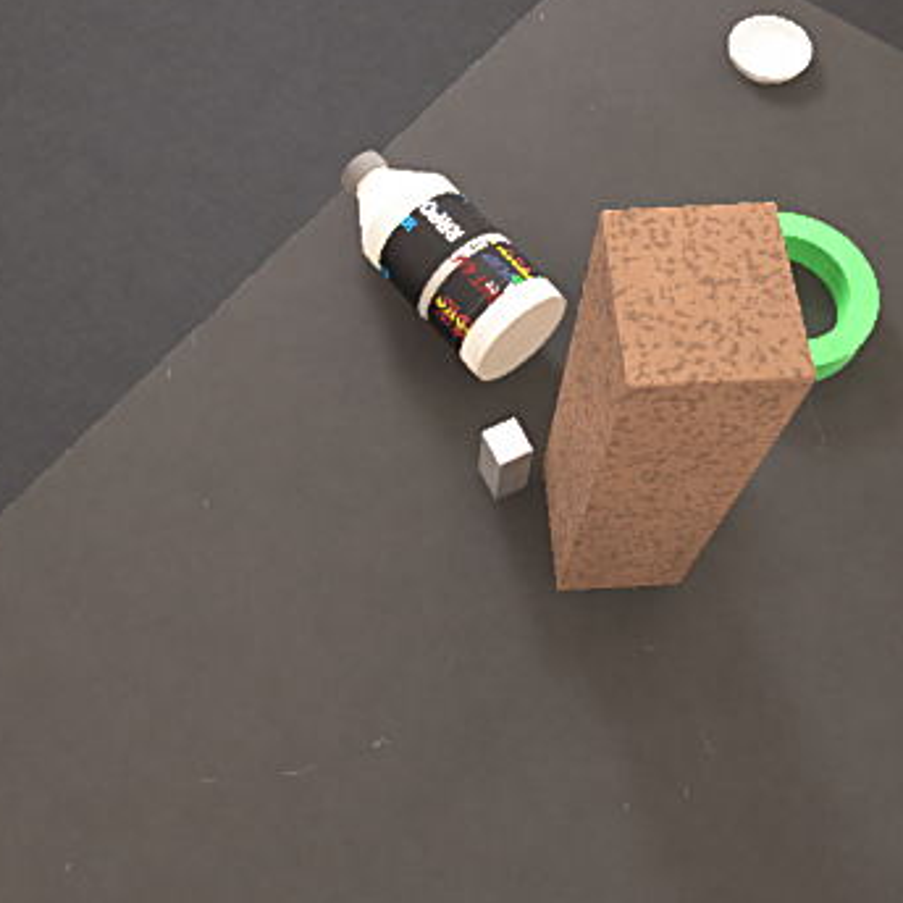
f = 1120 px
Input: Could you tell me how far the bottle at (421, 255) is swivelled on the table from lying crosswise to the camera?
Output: 51°.
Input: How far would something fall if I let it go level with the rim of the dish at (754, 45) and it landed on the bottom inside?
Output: 0.3 inches.
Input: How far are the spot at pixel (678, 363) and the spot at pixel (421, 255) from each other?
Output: 10.7 inches.
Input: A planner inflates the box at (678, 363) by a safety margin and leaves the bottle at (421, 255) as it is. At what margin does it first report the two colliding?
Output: 2.3 inches.
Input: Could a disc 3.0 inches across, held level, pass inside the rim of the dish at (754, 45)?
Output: No.
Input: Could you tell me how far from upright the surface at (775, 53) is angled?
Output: 90°.
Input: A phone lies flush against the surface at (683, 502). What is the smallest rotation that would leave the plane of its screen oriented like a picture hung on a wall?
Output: 0°.
